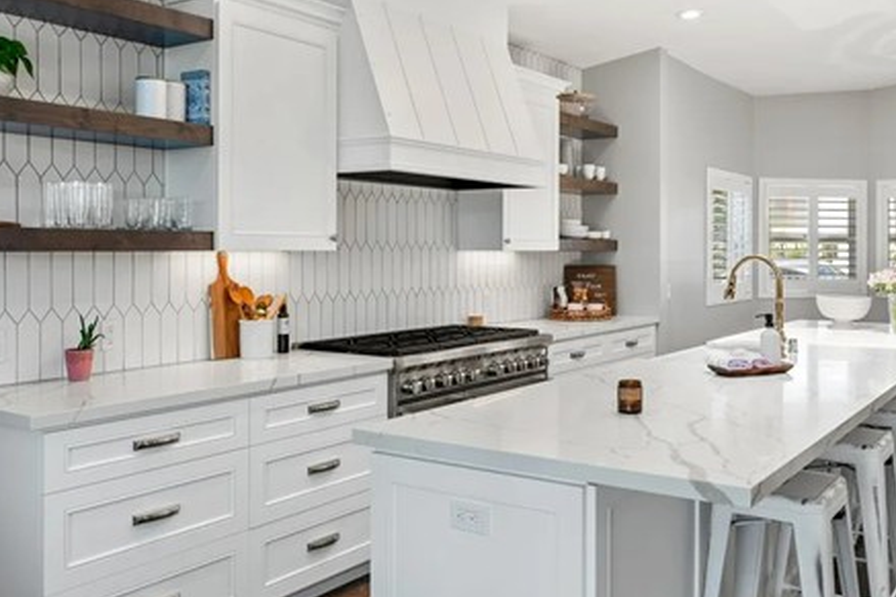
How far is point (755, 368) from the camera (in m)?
3.10
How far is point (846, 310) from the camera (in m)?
5.27
